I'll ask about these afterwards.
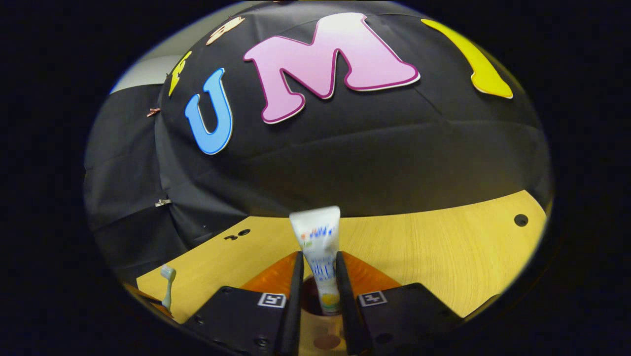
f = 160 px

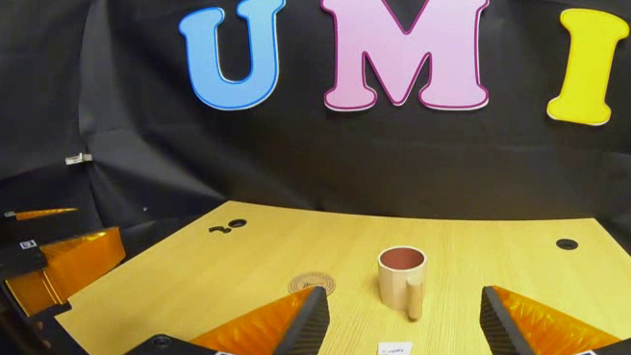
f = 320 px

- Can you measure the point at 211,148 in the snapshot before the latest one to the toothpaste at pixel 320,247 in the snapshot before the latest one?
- 539 millimeters
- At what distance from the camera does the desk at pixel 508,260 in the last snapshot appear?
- 508 millimeters
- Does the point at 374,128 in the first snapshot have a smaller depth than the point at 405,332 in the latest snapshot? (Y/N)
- Y
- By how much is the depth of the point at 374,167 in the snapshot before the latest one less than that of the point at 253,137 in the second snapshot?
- 482 millimeters
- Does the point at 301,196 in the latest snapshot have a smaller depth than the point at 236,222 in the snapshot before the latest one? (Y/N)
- N
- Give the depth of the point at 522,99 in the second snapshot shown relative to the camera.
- 514 millimeters
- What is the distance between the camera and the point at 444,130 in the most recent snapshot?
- 608 millimeters
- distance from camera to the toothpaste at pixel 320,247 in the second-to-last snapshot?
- 120 millimeters
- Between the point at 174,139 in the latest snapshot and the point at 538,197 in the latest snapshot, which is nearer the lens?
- the point at 538,197 in the latest snapshot
